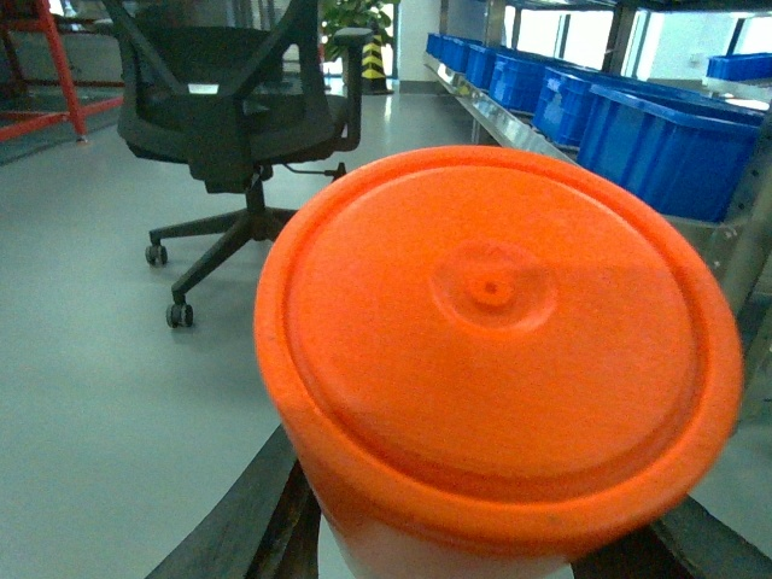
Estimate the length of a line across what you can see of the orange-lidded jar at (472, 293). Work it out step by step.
Real size ≈ 5.7 cm
Opposite edges: (408, 152), (590, 550)
Size in pixels = √((590 − 408)² + (550 − 152)²) = 438 px
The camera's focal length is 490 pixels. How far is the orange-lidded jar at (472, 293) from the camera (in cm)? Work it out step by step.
Distance = focal length × real size / size in pixels = 490 × 5.7 / 438 = 6.4 cm
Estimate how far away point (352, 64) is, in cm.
117.3
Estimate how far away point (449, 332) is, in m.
0.063
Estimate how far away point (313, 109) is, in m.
1.030
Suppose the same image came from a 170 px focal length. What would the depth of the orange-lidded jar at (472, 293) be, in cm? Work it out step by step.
Distance = focal length × real size / size in pixels = 170 × 5.7 / 438 = 2.2 cm
